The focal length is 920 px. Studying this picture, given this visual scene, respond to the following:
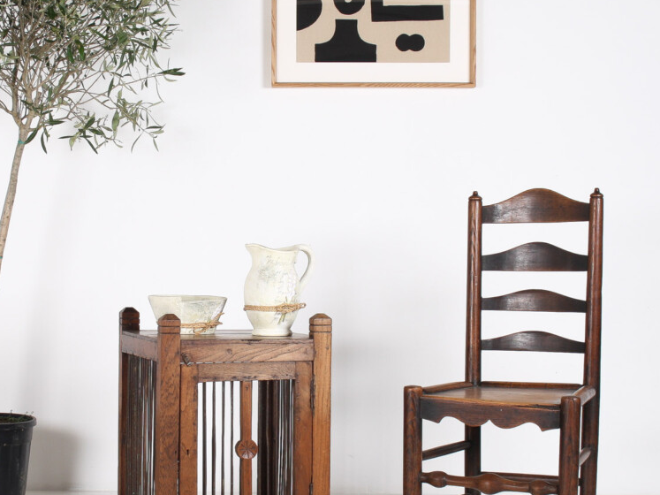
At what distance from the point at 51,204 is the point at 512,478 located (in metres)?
1.89

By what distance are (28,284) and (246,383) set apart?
128 centimetres

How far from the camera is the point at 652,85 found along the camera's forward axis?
3.50 metres

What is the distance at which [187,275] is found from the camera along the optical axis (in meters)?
3.38

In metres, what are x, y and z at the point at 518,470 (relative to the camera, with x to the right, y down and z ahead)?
(0.68, 0.82, 3.45)

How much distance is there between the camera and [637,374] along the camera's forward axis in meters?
3.48

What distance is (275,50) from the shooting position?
3373 mm

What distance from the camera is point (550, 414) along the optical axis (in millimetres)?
2367

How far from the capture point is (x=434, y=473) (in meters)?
2.53

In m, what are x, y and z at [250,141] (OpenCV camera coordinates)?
(-0.30, -0.39, 3.40)

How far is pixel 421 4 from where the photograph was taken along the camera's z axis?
11.2 ft

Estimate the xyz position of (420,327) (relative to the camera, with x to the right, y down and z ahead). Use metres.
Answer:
(0.33, 0.30, 3.45)

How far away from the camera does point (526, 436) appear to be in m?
3.47

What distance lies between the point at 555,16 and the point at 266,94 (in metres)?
1.11

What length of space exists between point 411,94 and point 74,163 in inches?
50.3

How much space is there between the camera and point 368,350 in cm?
344

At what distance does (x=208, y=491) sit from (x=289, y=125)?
1.41 meters

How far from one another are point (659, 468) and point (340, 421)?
1164 millimetres
